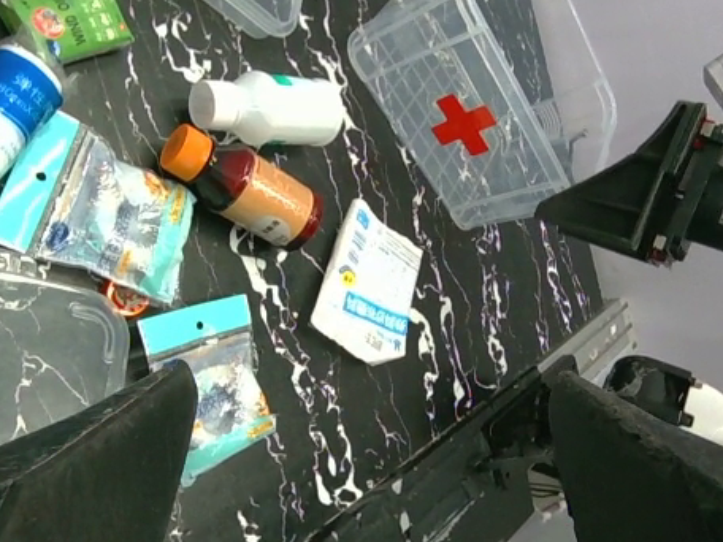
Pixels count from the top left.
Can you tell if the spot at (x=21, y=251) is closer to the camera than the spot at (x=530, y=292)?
Yep
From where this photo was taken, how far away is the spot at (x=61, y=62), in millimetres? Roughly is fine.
About 322mm
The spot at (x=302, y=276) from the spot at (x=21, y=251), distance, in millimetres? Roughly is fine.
About 187mm
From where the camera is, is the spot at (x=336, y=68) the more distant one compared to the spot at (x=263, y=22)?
Yep
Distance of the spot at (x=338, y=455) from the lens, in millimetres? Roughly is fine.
About 441mm
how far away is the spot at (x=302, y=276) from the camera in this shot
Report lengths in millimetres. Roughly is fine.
About 442mm
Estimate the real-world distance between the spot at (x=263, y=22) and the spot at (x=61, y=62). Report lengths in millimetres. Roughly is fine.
About 141mm
